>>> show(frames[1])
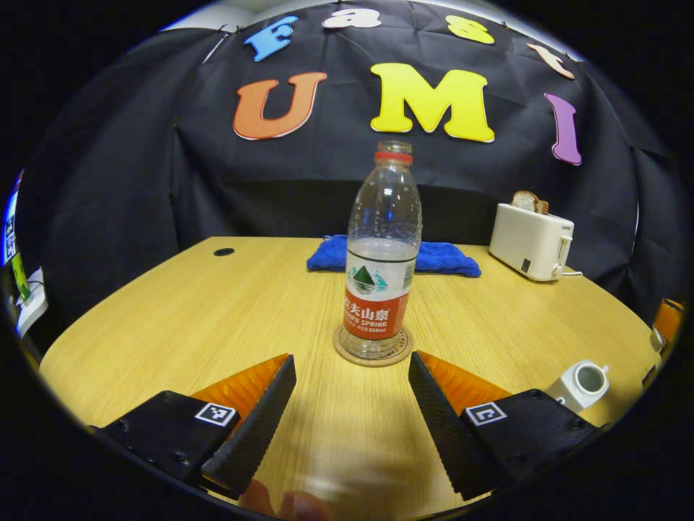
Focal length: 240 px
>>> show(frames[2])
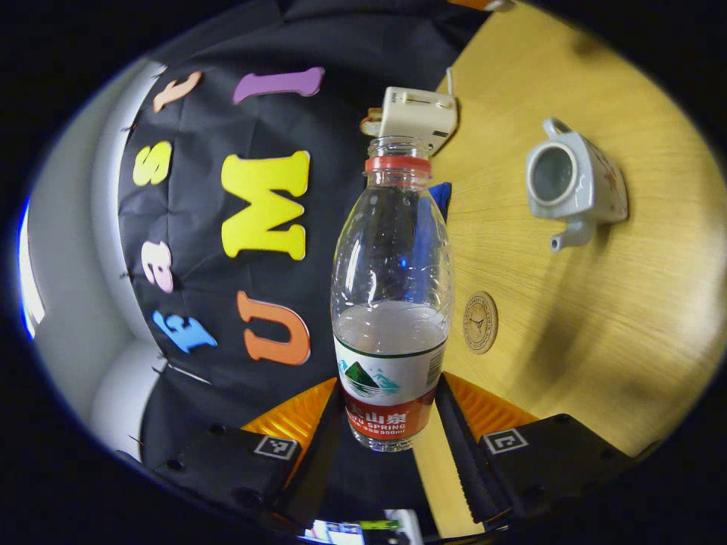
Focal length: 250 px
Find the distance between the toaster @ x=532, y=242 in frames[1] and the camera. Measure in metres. 0.353 metres
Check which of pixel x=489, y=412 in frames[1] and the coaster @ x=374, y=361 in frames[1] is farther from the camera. the coaster @ x=374, y=361 in frames[1]
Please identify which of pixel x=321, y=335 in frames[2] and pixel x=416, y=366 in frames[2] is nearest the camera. pixel x=416, y=366 in frames[2]
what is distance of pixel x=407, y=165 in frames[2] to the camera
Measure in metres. 0.092 metres
